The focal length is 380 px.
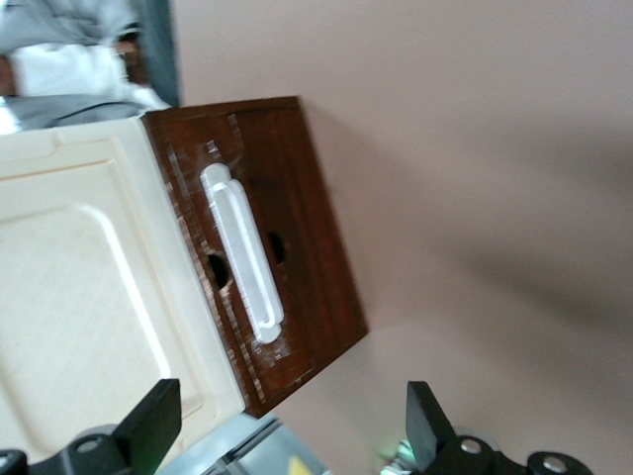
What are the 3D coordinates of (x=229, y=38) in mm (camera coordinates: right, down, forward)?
(-132, -303, 563)

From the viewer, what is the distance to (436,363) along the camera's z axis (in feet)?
1.68

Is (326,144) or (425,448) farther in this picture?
(326,144)

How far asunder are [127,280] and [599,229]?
1.407ft

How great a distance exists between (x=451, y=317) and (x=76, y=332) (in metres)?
0.40

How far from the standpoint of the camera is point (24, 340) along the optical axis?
316 millimetres

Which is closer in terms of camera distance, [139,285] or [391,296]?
[139,285]

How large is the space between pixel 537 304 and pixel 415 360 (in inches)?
7.95

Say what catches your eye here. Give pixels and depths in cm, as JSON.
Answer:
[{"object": "white bar handle", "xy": [242, 252], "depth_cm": 42.8}]

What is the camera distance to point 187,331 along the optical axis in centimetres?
40.4

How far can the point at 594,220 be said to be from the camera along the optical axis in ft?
1.06

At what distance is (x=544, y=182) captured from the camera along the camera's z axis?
340 mm

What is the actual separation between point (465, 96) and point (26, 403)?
1.534ft

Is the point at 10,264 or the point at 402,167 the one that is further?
the point at 402,167

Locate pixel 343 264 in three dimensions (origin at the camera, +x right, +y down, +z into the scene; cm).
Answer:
(3.4, 3.1, 54.7)

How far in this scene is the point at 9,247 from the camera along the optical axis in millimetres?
313

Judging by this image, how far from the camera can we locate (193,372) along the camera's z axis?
15.98 inches

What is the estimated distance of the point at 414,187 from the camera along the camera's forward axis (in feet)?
1.43
